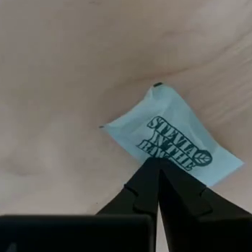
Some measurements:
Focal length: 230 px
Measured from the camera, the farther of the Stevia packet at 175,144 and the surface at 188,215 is the Stevia packet at 175,144.
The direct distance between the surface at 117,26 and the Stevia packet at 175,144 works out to 5.0 centimetres.
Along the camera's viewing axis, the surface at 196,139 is 9.4 centimetres out.
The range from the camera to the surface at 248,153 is 10.2 centimetres.
